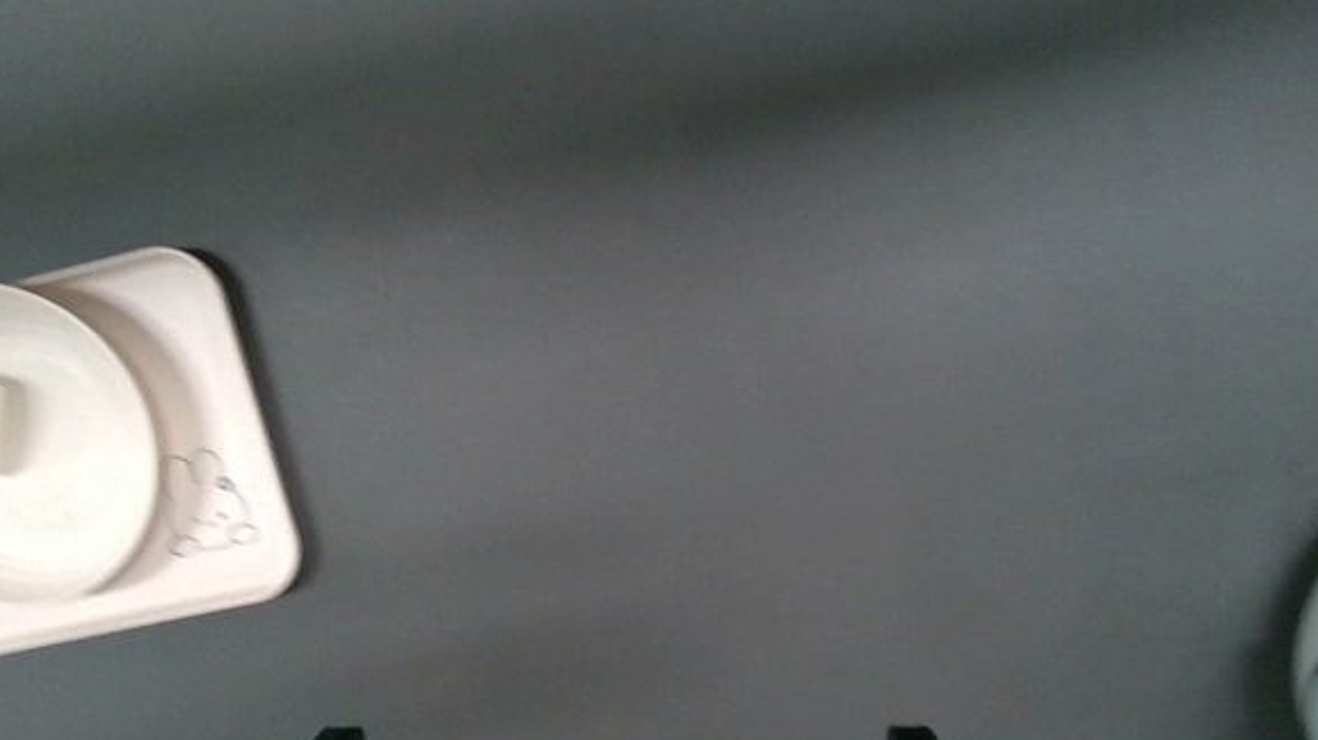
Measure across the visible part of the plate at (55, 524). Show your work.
Physical span ≈ 19.4 cm
Edges: (44, 300), (44, 599)
Span in the image = 599 − 300 = 299 px
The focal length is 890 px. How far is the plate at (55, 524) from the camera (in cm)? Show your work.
Distance = focal length × physical span / span in the image = 890 × 19.4 / 299 = 57.7 cm
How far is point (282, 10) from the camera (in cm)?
50.1
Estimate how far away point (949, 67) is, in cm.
48.3
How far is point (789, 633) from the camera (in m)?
0.546
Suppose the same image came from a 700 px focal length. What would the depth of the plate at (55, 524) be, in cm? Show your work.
Distance = focal length × physical span / span in the image = 700 × 19.4 / 299 = 45.4 cm
